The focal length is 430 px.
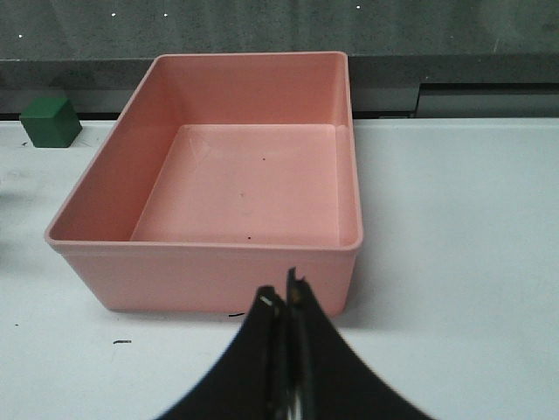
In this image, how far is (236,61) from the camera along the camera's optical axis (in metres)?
0.53

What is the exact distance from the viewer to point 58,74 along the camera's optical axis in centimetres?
59.5

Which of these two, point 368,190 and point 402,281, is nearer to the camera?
point 402,281

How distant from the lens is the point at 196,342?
0.36 meters

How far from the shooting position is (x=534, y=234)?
0.43m

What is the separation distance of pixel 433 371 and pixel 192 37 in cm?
48.9

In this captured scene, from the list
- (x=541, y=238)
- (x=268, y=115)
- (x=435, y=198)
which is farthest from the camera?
(x=268, y=115)

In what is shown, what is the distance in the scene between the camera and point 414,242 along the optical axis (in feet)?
1.41

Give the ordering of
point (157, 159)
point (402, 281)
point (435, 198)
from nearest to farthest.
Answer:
point (402, 281) → point (435, 198) → point (157, 159)

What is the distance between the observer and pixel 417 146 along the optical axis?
0.54 m

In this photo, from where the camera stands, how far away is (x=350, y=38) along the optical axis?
0.57 metres

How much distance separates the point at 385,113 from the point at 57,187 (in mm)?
435

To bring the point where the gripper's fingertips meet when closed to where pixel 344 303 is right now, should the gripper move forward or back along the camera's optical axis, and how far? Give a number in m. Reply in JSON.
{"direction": "forward", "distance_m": 0.245}

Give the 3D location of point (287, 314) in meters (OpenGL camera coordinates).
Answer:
(0.002, -0.025, -0.096)

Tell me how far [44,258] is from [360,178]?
0.35 m

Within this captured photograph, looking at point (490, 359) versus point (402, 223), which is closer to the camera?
point (490, 359)

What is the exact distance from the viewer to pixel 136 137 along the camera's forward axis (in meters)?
0.47

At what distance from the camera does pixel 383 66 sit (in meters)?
0.54

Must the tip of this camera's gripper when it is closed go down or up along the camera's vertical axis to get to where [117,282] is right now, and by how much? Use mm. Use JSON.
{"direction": "down", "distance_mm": 35}

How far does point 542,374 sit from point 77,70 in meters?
0.62

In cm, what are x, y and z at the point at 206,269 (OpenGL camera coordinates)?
(-5.4, -5.3, -32.9)

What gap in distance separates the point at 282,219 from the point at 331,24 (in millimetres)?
307

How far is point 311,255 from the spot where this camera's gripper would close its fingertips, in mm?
191

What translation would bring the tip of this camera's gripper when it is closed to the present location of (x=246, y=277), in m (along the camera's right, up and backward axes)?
(-0.026, -0.028, -0.217)

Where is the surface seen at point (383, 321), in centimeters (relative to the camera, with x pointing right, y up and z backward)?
(9.2, -10.4, -37.0)

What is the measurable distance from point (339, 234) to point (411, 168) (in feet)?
0.47

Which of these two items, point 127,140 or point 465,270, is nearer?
point 465,270
